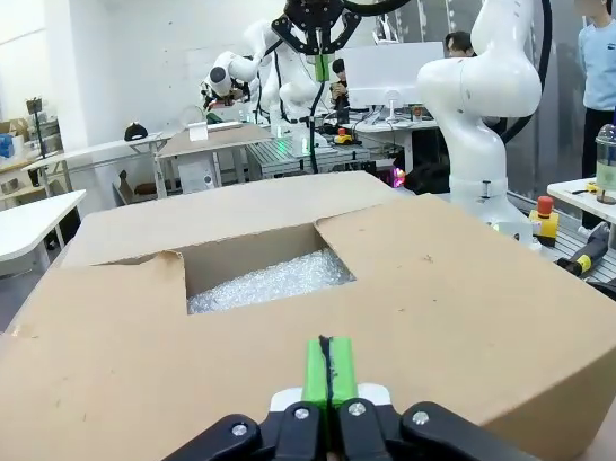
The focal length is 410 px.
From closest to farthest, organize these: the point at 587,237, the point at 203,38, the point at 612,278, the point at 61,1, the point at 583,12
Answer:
the point at 612,278, the point at 587,237, the point at 583,12, the point at 61,1, the point at 203,38

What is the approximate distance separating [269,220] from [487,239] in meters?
0.192

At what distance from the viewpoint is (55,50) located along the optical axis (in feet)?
9.513

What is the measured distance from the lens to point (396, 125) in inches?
88.72

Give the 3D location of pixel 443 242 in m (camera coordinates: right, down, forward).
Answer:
(0.098, 0.008, 0.284)

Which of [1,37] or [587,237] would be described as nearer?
[587,237]

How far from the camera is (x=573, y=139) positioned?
2671mm

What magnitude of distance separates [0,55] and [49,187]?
2.670 meters

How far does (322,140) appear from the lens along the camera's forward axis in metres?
2.331

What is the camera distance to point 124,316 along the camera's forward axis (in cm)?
22.9

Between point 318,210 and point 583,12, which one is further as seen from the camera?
point 583,12

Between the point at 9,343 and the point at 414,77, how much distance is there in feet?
7.533

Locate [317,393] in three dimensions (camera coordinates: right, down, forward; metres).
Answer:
(0.003, 0.048, 0.113)

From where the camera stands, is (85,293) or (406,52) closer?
(85,293)

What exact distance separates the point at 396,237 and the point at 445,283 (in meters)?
0.077

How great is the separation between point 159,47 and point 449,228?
4.807m

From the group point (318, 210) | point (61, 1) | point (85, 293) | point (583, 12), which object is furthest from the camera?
point (61, 1)

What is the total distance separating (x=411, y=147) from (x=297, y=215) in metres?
2.217

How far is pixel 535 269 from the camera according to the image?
0.231m

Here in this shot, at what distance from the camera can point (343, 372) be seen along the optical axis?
0.124 meters

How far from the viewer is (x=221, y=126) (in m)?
2.663

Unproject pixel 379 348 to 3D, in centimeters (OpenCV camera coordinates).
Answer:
(3.3, 5.4, 17.9)

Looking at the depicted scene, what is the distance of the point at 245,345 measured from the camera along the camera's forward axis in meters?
0.186
